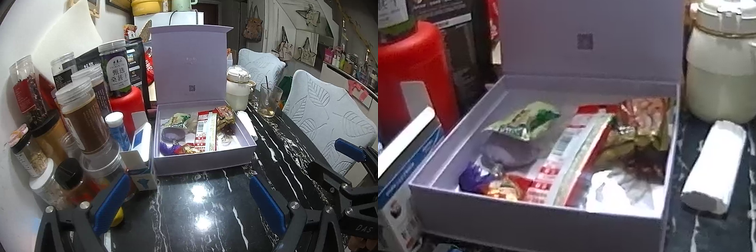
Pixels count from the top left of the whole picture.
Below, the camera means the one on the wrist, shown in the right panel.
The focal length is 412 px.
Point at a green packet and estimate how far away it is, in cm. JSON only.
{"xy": [525, 119], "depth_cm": 44.4}
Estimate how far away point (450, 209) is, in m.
0.325
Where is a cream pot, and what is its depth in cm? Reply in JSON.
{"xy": [729, 63], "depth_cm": 43.8}
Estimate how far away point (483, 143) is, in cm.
45.7
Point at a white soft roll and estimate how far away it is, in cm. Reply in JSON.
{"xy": [715, 166], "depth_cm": 39.6}
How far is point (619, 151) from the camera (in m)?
0.388
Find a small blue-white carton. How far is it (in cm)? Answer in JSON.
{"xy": [398, 190], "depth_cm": 31.5}
